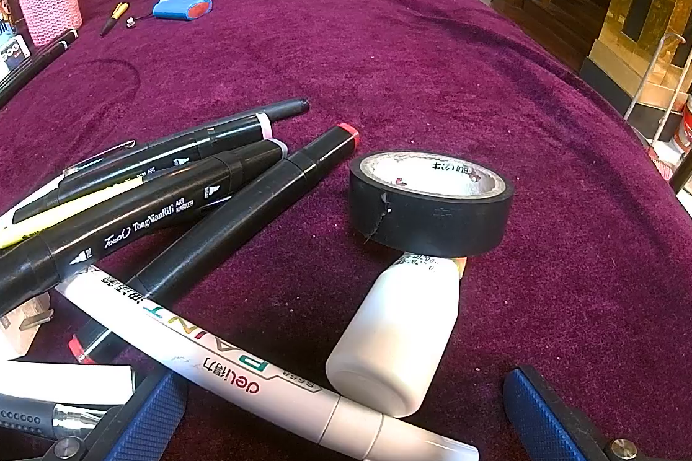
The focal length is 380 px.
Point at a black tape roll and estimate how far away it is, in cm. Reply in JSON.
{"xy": [430, 204], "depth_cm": 10.4}
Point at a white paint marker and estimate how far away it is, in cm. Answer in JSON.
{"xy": [253, 374], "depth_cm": 9.1}
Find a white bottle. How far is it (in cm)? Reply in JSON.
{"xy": [395, 337], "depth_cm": 9.3}
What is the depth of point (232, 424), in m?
0.10
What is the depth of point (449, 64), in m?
0.24
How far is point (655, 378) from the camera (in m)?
0.11
